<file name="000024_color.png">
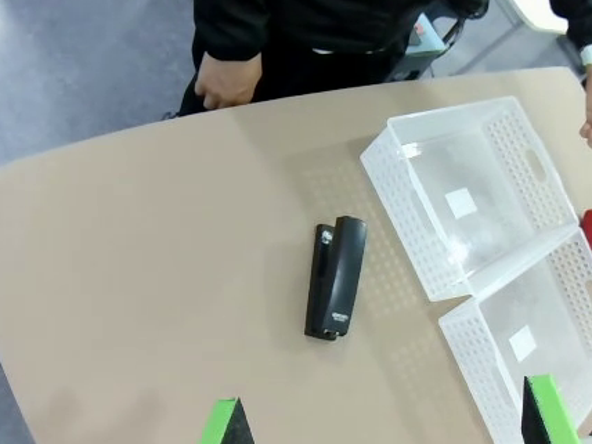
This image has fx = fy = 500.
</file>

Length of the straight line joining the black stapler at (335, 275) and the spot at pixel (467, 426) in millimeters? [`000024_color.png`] approx. 251 millimeters
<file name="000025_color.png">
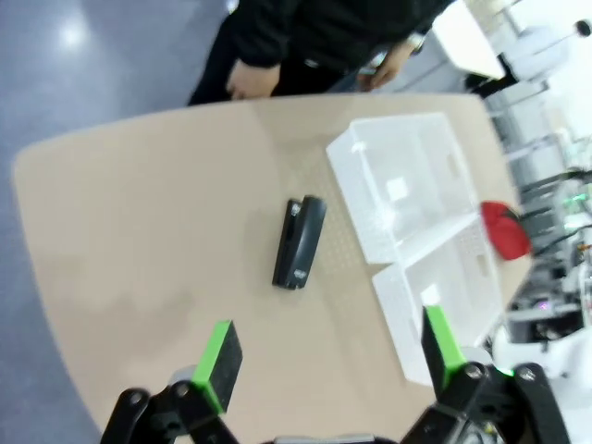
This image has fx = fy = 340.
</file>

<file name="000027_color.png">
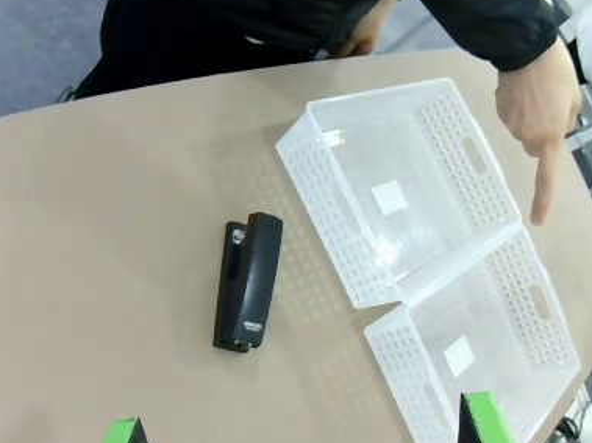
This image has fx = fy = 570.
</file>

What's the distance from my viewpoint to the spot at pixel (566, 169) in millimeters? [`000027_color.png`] approx. 1039 millimeters
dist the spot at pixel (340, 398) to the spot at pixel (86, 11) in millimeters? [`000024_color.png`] approx. 1585 millimeters
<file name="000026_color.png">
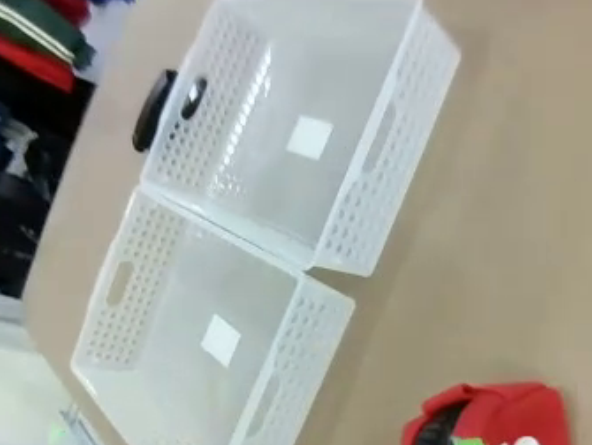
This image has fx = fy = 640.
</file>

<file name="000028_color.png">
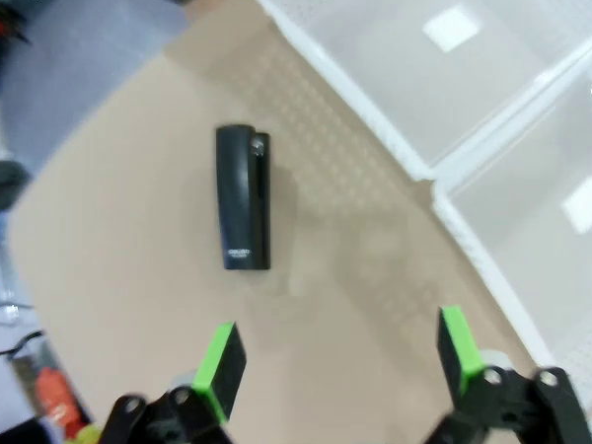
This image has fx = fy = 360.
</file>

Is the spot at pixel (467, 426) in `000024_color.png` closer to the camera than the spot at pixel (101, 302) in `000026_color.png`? yes
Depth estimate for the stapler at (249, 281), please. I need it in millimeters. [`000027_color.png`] approx. 457 millimeters
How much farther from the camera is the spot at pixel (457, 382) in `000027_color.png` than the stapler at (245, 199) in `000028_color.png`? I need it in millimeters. 367 millimeters
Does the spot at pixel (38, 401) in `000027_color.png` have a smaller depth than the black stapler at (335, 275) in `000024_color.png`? yes
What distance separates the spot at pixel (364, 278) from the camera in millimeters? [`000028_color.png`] approx. 289 millimeters
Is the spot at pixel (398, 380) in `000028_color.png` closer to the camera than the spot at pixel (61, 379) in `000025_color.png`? yes
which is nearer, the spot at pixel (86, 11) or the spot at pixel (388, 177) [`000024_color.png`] the spot at pixel (388, 177)
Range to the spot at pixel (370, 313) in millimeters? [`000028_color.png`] approx. 286 millimeters
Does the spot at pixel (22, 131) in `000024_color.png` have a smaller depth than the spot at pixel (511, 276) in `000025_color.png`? no
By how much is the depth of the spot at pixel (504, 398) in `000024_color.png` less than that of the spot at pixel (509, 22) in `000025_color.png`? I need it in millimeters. 2072 millimeters
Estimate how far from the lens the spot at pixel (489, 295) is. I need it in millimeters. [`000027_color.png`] approx. 728 millimeters
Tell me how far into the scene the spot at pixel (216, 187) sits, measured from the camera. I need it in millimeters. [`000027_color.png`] approx. 527 millimeters
